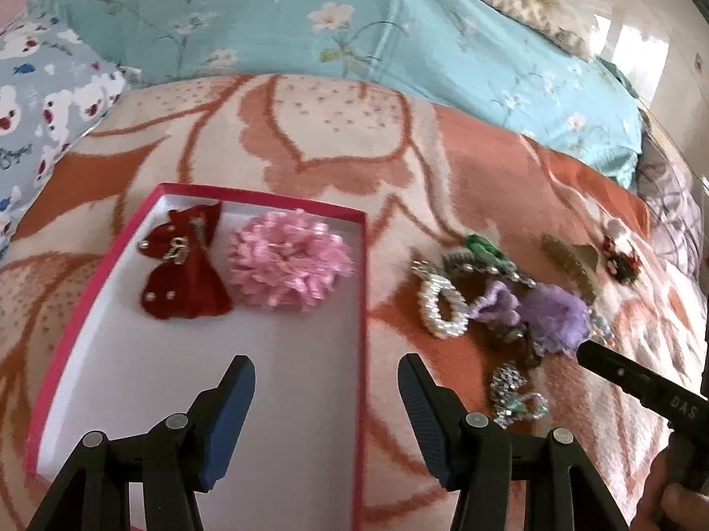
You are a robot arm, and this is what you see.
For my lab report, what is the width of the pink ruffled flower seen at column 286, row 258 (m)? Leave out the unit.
0.091

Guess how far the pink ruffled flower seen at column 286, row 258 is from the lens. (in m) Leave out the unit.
0.230

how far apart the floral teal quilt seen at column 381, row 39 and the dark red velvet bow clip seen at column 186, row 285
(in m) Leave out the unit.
0.444

